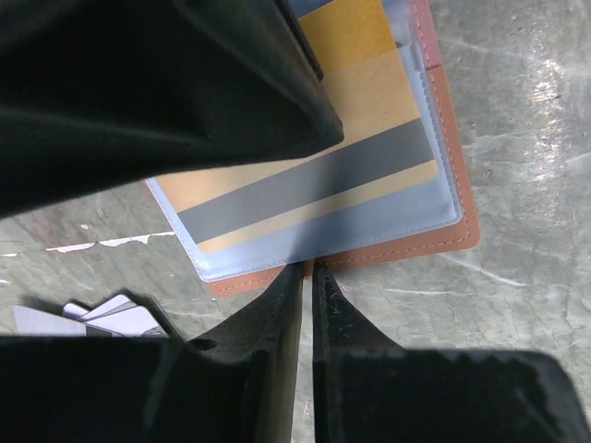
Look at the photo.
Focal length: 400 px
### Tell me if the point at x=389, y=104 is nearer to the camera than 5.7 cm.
No.

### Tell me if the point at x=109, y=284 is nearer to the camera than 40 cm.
Yes.

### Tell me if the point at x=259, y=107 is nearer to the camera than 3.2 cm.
No.

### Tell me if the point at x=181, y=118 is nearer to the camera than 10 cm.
Yes.

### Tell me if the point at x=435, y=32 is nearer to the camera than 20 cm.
Yes.

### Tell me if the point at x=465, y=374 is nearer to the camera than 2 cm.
No.

